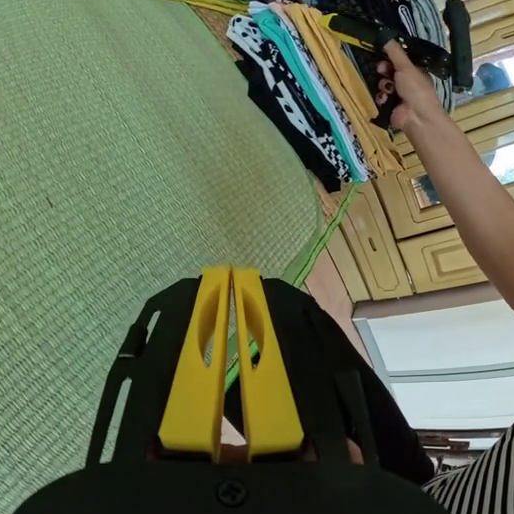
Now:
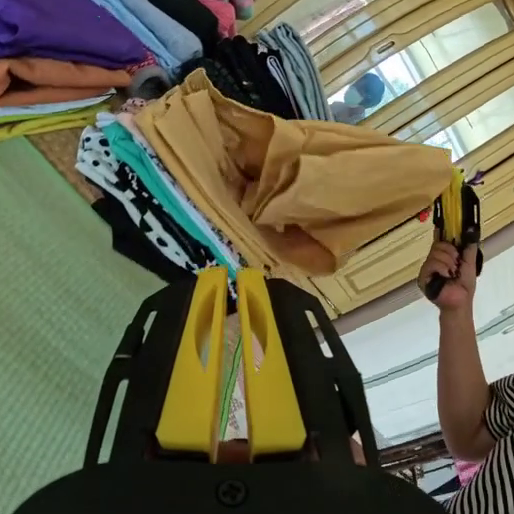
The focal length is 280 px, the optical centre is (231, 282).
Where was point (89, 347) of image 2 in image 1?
[219, 147]
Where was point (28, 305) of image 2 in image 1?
[177, 97]
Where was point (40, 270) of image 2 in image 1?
[191, 82]
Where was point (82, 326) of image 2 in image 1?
[216, 131]
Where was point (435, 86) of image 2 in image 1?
out of view
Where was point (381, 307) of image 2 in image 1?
[455, 295]
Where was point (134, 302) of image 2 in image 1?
[260, 140]
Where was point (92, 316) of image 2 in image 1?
[226, 130]
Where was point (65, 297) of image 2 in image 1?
[207, 107]
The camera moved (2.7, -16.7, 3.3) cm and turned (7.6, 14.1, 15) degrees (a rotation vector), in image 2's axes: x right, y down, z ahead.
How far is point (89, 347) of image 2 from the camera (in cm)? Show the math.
In image 1: (219, 147)
Lens distortion: too large to triangulate
Estimated depth ≈ 27.3 cm
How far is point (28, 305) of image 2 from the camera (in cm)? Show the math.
In image 1: (177, 97)
Lens distortion: too large to triangulate
Estimated depth ≈ 24.0 cm
